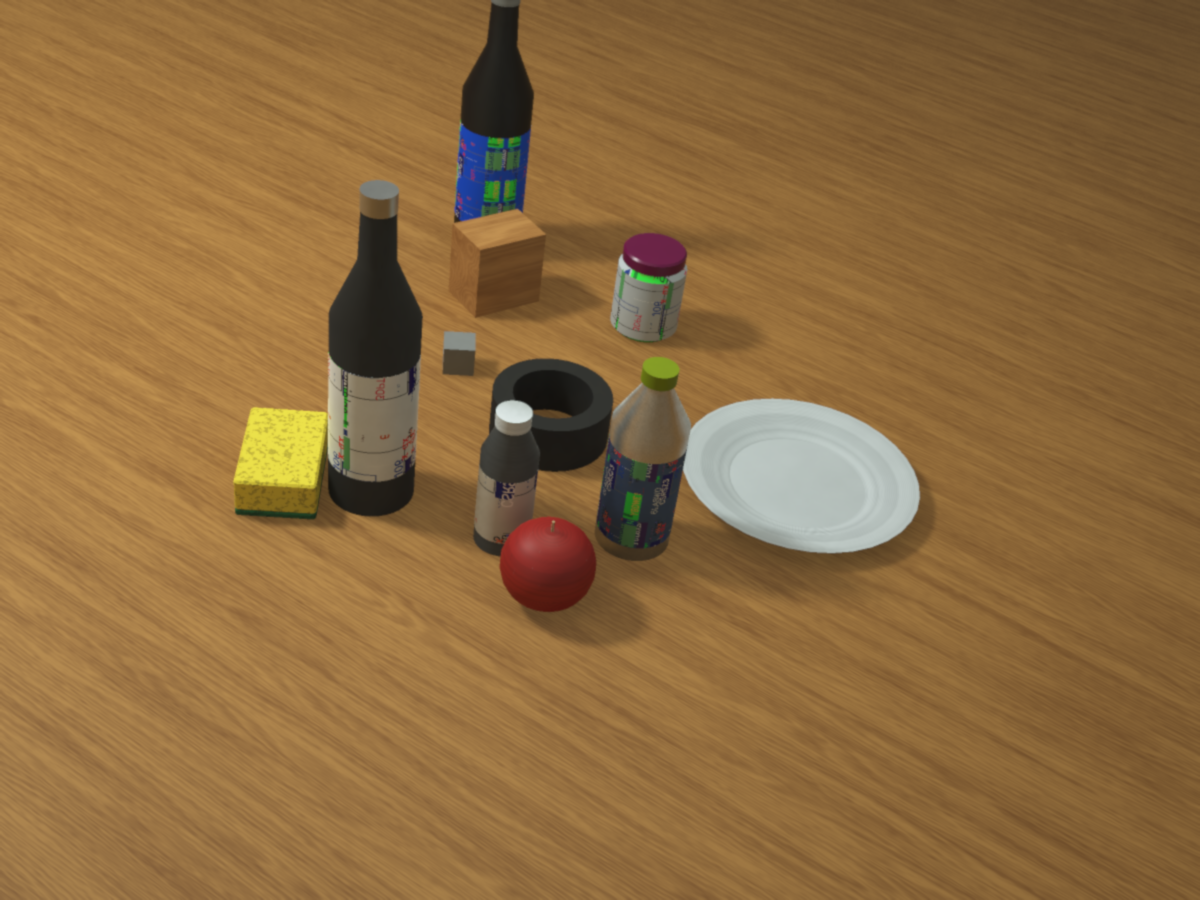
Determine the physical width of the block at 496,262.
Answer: To fit around the block at 496,262, the fingers should spread 0.3 ft.
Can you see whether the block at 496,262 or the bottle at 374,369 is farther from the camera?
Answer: Of the block at 496,262 and the bottle at 374,369, the one farther from the camera is the block.
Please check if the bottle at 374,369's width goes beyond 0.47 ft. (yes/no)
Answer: no
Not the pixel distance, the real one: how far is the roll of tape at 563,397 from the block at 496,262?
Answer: The segment joining the roll of tape at 563,397 and the block at 496,262 has a length of 0.6 ft.
